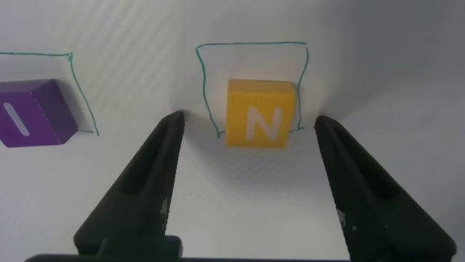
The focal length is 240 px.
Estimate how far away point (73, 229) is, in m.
0.176
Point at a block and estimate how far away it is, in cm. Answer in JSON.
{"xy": [260, 99], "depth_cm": 10.3}
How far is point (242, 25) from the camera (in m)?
0.100
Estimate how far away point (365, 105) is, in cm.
12.0
